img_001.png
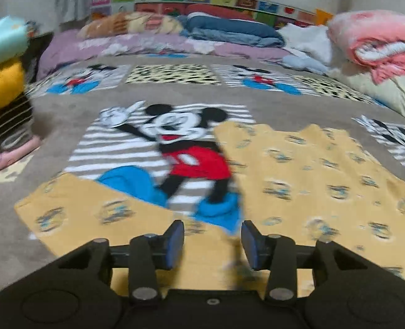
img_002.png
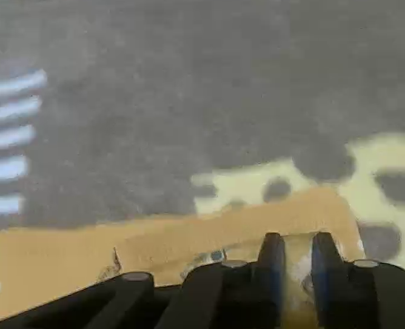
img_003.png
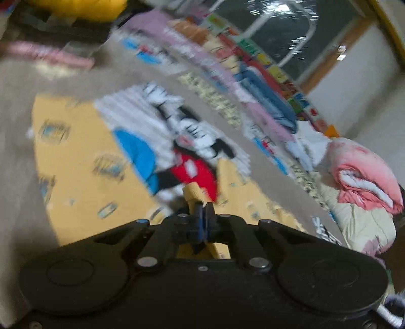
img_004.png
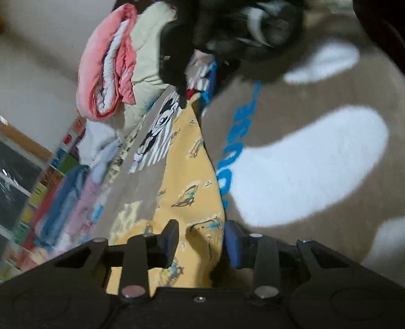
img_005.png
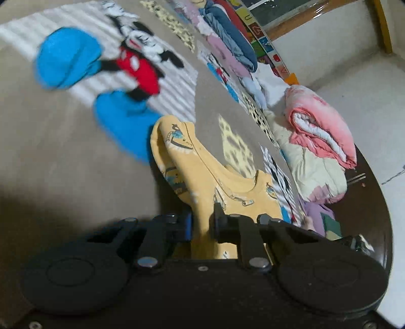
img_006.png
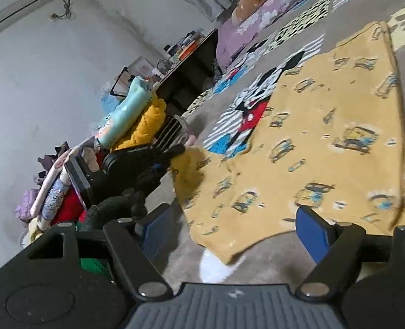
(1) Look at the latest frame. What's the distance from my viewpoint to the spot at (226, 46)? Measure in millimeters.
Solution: 1581 millimetres
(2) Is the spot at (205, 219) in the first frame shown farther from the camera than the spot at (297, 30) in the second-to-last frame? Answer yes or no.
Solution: no
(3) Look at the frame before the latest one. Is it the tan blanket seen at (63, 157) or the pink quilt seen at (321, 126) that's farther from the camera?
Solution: the pink quilt
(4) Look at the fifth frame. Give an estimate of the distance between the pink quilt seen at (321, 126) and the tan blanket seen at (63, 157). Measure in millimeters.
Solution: 1165 millimetres
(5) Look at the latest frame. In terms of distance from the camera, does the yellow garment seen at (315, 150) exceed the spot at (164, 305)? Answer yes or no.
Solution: yes
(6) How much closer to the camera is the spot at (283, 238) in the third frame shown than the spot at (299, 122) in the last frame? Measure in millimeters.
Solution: 241 millimetres
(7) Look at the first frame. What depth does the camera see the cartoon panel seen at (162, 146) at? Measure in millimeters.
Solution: 327 millimetres
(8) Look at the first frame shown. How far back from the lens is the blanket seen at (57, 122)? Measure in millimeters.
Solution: 395 millimetres
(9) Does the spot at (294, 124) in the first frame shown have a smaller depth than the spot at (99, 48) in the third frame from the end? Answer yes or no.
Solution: yes
